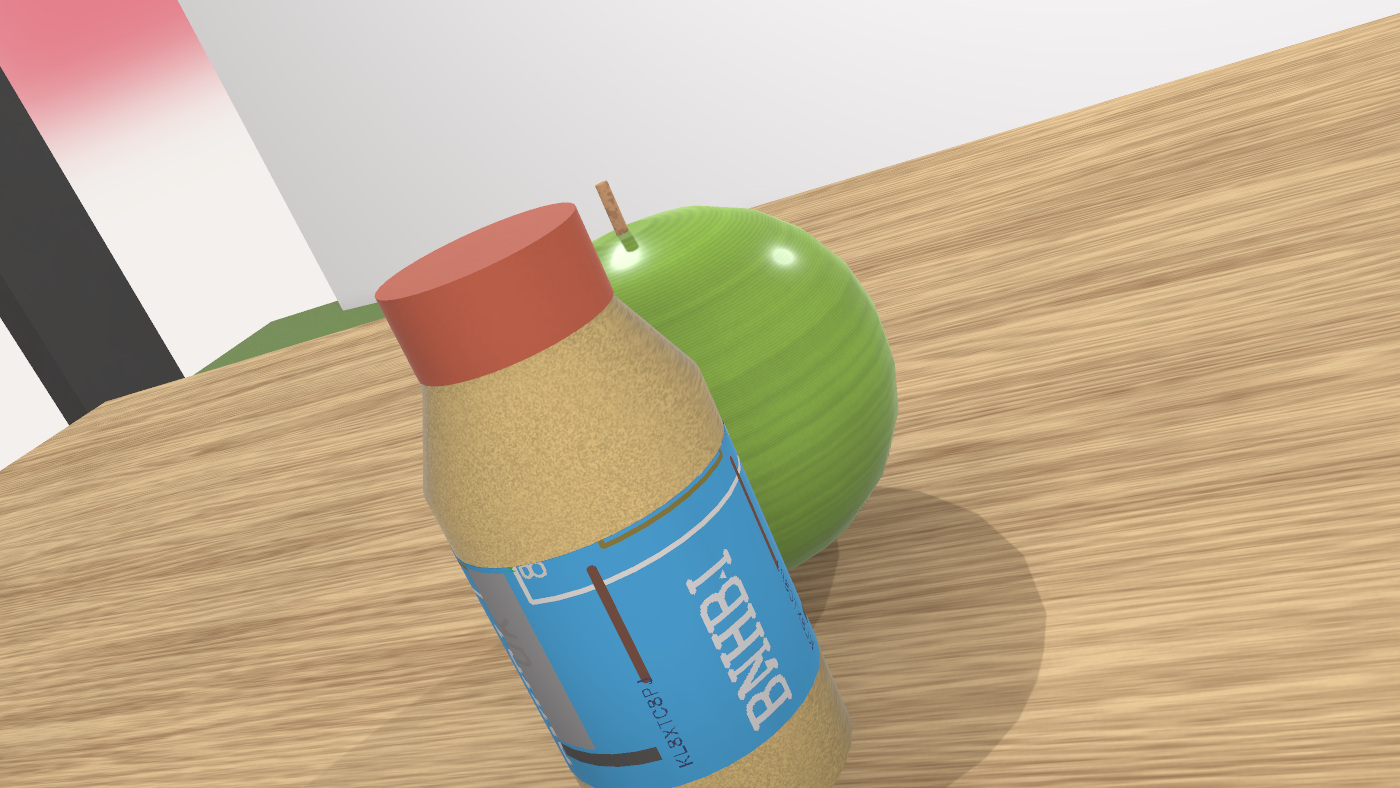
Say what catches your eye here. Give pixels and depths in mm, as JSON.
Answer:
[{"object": "bottle", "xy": [608, 520], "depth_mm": 163}]

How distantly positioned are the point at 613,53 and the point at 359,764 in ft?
14.71

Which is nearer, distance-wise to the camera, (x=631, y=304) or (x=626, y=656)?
(x=626, y=656)

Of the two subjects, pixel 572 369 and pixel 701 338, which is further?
pixel 701 338

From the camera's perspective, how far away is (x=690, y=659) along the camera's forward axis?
17.2 cm

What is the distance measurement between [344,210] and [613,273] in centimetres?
570.8

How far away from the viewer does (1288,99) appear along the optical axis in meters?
0.39

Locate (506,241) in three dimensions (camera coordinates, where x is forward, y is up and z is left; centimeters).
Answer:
(16.8, 2.0, 2.6)

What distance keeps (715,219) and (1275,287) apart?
0.441ft

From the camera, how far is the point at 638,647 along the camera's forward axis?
0.556 ft

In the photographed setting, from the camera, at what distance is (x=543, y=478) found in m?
0.16

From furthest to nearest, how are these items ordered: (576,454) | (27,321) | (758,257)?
(27,321)
(758,257)
(576,454)

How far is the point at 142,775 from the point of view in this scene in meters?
0.28

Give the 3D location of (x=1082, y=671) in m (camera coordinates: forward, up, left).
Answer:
(0.190, -0.042, -0.058)

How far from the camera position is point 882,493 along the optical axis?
0.868 feet

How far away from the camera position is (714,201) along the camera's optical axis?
4.64 meters

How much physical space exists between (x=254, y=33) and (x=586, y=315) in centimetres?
573.7

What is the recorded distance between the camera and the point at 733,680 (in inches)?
6.90
